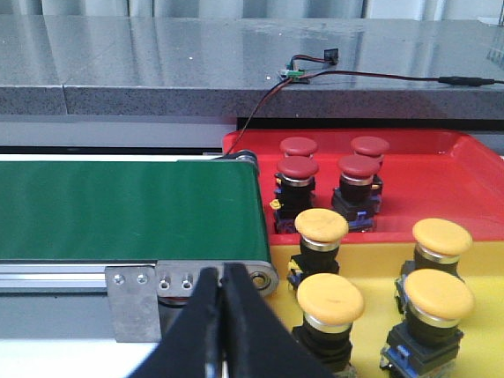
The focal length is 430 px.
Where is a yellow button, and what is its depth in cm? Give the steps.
Location: (326, 296)
Endpoints: (303, 281), (358, 316)
Size in the image = √((358 − 303)² + (316 − 281)²) = 65 px
Actual size ≈ 3.7 cm
Depth = focal length × actual size / size in the image = 430 × 3.7 / 65 = 24.5 cm
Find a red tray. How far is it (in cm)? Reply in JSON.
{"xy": [438, 173], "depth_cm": 54.4}
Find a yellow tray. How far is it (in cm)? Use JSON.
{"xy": [372, 265], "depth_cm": 37.4}
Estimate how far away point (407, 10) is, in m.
1.088
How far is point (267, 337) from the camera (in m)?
0.078
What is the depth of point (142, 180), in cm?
38.9
